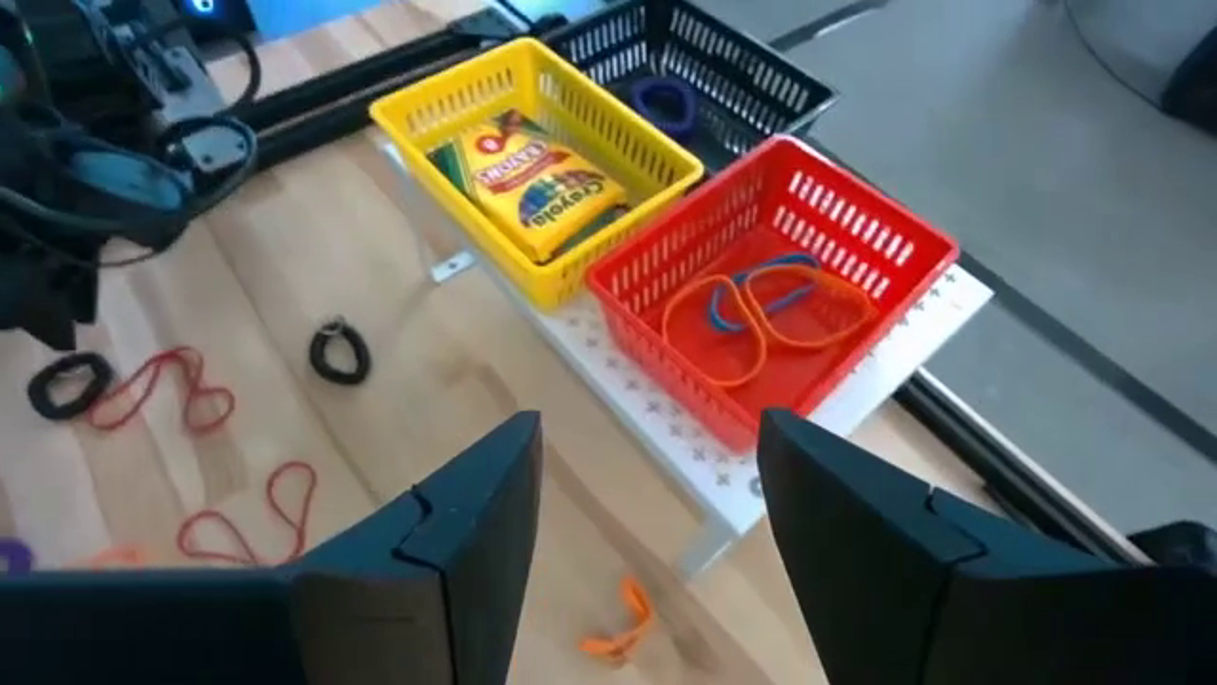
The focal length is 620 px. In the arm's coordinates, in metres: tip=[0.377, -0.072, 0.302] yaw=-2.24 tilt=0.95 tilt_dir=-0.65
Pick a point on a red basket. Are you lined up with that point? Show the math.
Red basket: at (784, 206)
Going straight down, the gripper lands at: (633, 662)
Error right in the image: about 0.088 m
Error up in the image: about 0.216 m
Image right, in the arm's axes = (cos(yaw), sin(yaw)) = (cos(-2.24), sin(-2.24)) = (-0.620, -0.784)
Image up, in the arm's axes = (-sin(yaw), cos(yaw)) = (0.784, -0.620)
Move = error right * image right + error up * image up = 0.088 * (-0.620, -0.784) + 0.216 * (0.784, -0.620) = (0.115, -0.203) m
Target = tip + move = (0.377, -0.072) + (0.115, -0.203) = (0.492, -0.275) m
Distance to move = sqrt(0.115^2 + (-0.203)^2) = 0.233 m
Lined up (within 0.02 m)? 0.233 >= 0.02, so no
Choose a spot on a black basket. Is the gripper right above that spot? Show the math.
Black basket: at (653, 37)
Going straight down, the gripper lands at: (633, 662)
Error right in the image: about 0.018 m
Error up in the image: about 0.370 m
Image right, in the arm's axes = (cos(yaw), sin(yaw)) = (cos(-2.24), sin(-2.24)) = (-0.620, -0.784)
Image up, in the arm's axes = (-sin(yaw), cos(yaw)) = (0.784, -0.620)
Move = error right * image right + error up * image up = 0.018 * (-0.620, -0.784) + 0.370 * (0.784, -0.620) = (0.279, -0.244) m
Target = tip + move = (0.377, -0.072) + (0.279, -0.244) = (0.656, -0.316) m
Distance to move = sqrt(0.279^2 + (-0.244)^2) = 0.371 m
Lined up (within 0.02 m)? 0.371 >= 0.02, so no
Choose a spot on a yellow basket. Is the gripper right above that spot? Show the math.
Yellow basket: at (518, 77)
Going straight down, the gripper lands at: (633, 662)
Error right in the image: about -0.068 m
Error up in the image: about 0.302 m
Image right, in the arm's axes = (cos(yaw), sin(yaw)) = (cos(-2.24), sin(-2.24)) = (-0.620, -0.784)
Image up, in the arm's axes = (-sin(yaw), cos(yaw)) = (0.784, -0.620)
Move = error right * image right + error up * image up = -0.068 * (-0.620, -0.784) + 0.302 * (0.784, -0.620) = (0.279, -0.134) m
Target = tip + move = (0.377, -0.072) + (0.279, -0.134) = (0.656, -0.206) m
Distance to move = sqrt(0.279^2 + (-0.134)^2) = 0.310 m
Lined up (within 0.02 m)? 0.310 >= 0.02, so no
